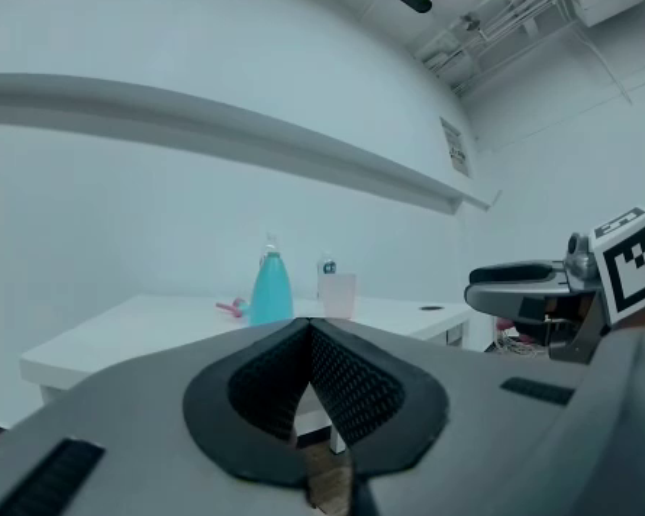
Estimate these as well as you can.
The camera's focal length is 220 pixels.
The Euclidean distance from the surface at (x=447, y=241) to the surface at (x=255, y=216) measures 1577 mm.
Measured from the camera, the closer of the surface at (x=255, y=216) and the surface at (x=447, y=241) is the surface at (x=255, y=216).
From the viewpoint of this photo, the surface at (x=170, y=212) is 666 mm away.
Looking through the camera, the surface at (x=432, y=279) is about 1547 mm away.
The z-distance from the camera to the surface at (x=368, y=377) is 72 mm.
